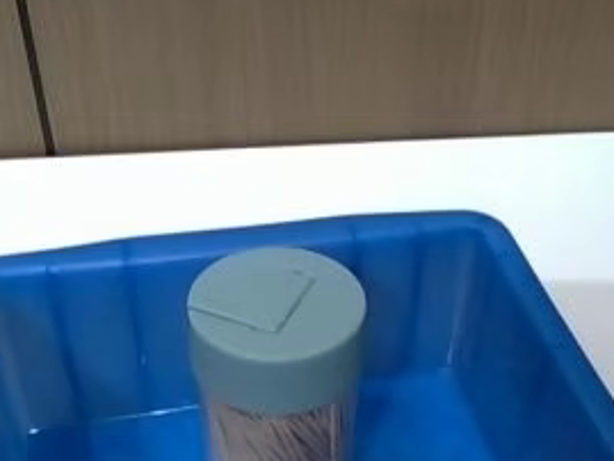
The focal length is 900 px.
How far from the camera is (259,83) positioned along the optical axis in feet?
1.534

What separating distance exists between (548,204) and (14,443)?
0.287 metres

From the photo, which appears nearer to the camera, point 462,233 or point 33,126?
point 462,233

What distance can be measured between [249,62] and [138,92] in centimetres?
5.7

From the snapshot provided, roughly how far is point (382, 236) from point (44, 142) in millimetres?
235

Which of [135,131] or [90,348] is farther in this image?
[135,131]

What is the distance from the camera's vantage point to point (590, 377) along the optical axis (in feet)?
0.807

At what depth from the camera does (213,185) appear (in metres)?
0.452

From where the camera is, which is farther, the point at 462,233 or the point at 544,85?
the point at 544,85

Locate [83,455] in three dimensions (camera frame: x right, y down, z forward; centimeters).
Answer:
(-7.4, 7.5, 30.0)

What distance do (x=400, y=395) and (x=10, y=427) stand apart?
133 millimetres

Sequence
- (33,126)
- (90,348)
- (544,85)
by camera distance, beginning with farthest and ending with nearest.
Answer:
(544,85), (33,126), (90,348)

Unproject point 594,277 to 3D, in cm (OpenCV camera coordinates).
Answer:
(13.3, 2.1, 40.4)

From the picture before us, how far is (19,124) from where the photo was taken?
460mm

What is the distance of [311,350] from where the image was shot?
23.0 centimetres

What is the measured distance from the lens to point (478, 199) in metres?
0.455

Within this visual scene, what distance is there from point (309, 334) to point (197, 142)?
264mm

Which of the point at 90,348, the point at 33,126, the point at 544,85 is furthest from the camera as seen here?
the point at 544,85

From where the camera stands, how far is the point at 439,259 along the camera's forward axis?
1.008ft

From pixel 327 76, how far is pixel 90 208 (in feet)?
0.449

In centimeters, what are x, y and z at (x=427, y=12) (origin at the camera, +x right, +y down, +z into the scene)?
(6.2, -10.9, 45.9)

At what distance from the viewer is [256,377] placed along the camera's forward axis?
0.229 meters

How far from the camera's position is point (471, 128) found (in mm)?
504
